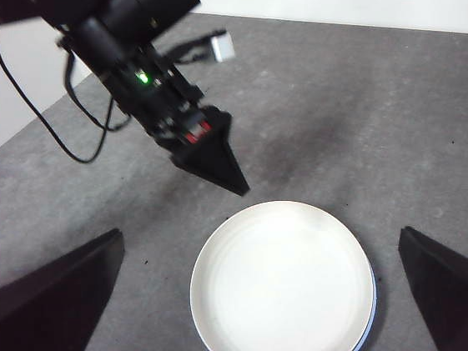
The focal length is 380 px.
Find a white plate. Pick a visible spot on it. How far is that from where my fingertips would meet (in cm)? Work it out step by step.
Where the fingertips would meet: pixel (264, 240), depth ~ 12.3 cm
White plate: pixel (283, 282), depth ~ 44.3 cm
Forward = object depth - fingertip depth = 44.3 - 12.3 = 32.0 cm
Right of the fingertips ~ 2.5 cm
Down from the fingertips ~ 12.6 cm
Straight-line distance = sqrt(forward**2 + right**2 + down**2) = sqrt(32.0**2 + 2.5**2 + 12.6**2) = 34.5 cm
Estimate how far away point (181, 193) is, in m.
0.576
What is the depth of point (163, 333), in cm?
44.0
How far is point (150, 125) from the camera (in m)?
0.315
